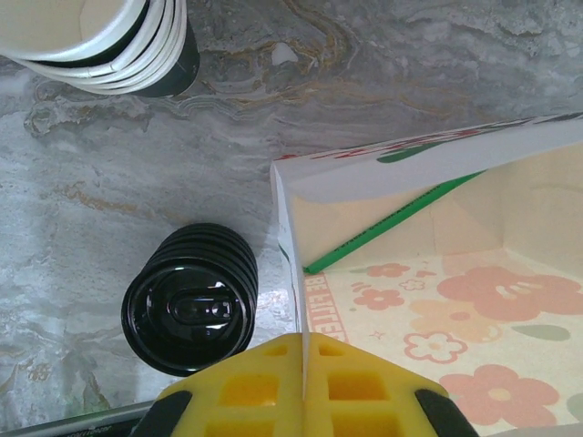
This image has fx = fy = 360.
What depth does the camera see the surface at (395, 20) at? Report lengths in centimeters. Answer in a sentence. The surface at (395, 20) has a depth from the camera of 30.1 centimeters.
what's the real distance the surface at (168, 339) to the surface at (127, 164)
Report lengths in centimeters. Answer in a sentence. The surface at (168, 339) and the surface at (127, 164) are 15.3 centimeters apart.
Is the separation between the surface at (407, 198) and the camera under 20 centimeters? No.
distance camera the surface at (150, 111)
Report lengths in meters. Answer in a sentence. In this image, the depth of the surface at (150, 111) is roughly 0.303 meters.
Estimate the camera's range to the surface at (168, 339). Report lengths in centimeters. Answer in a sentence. Seen from the camera, the surface at (168, 339) lies at a depth of 26.7 centimeters.
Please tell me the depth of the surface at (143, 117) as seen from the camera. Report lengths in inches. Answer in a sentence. Measured from the camera, the surface at (143, 117) is 11.9 inches away.
